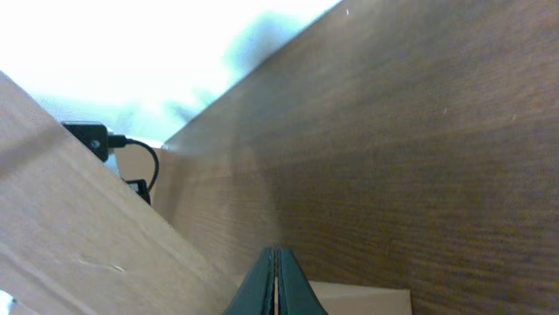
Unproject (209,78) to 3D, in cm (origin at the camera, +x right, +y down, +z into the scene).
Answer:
(-10.7, -12.3, 44.6)

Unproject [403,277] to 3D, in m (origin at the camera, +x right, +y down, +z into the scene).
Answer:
(0.074, 0.070, 0.164)

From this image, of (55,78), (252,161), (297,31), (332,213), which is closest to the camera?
(332,213)

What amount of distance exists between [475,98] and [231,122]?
1.106 feet

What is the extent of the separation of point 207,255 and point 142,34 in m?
0.313

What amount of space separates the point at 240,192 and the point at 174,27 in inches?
8.35

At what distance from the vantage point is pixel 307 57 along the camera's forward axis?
0.289 meters

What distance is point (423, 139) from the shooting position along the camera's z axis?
169 mm

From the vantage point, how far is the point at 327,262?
0.216m

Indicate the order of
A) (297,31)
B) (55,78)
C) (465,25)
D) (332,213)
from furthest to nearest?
(55,78)
(297,31)
(332,213)
(465,25)

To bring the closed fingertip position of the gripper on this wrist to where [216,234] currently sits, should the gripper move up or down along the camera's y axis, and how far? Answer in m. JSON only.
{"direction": "down", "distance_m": 0.077}

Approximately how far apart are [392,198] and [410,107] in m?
0.059

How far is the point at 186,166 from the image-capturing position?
2.026 feet

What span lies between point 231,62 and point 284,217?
23.6cm

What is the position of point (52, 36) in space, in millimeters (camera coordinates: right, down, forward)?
(-293, -157, 367)

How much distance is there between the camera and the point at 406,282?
162 millimetres

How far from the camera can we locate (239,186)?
37.0cm

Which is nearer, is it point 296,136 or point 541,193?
point 541,193

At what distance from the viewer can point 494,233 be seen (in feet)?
0.430

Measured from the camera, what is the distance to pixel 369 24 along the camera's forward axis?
0.222 metres

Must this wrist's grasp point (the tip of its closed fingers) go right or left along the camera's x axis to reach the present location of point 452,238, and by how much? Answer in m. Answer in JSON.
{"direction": "right", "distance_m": 0.091}

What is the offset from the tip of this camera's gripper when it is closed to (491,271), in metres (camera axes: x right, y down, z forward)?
(0.099, 0.018, 0.035)

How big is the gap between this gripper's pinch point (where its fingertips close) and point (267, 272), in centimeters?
2.2

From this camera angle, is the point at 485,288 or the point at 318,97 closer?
the point at 485,288

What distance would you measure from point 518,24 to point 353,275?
0.170 meters

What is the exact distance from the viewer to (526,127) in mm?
128

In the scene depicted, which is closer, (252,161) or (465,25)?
(465,25)
